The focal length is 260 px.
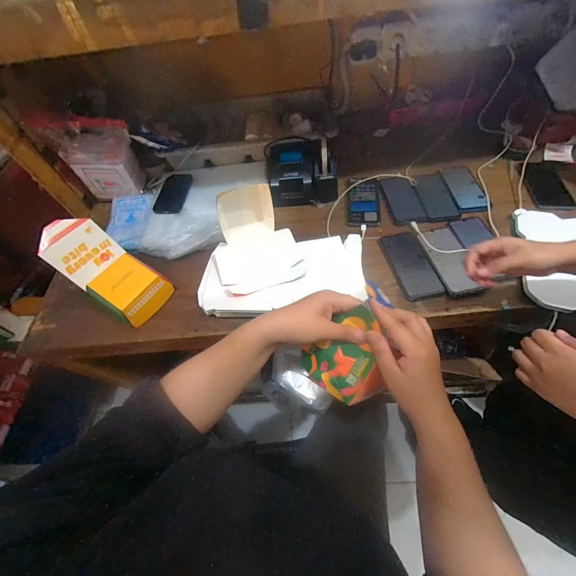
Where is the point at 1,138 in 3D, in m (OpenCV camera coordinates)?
(-0.550, -0.287, 0.496)

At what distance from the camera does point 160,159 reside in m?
0.671

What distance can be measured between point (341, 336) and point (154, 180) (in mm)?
671

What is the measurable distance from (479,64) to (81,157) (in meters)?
1.009

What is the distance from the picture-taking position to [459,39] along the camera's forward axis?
0.661 meters

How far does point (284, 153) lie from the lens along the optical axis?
2.116ft

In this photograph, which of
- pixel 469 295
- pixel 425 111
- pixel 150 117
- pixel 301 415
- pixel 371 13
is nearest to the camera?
pixel 469 295

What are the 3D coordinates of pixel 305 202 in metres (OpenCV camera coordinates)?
(0.045, -0.218, 0.654)

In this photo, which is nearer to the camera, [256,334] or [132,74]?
[256,334]

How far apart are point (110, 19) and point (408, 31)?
69.8 cm

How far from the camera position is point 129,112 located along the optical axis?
55.2 centimetres

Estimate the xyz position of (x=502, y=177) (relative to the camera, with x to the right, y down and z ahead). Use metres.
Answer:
(0.521, -0.269, 0.627)

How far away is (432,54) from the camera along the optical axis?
69.2 centimetres

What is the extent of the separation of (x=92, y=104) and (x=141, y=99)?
93 millimetres

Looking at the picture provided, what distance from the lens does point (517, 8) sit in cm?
59.8

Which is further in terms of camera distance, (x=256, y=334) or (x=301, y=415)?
(x=301, y=415)

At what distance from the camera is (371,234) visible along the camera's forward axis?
57.8cm

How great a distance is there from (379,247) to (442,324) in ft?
0.649

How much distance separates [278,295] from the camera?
502 mm

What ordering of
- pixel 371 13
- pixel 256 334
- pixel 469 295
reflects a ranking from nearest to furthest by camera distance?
pixel 256 334, pixel 469 295, pixel 371 13

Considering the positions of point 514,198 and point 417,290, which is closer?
point 417,290

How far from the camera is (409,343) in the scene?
0.280m

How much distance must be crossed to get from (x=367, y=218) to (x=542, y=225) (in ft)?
1.131
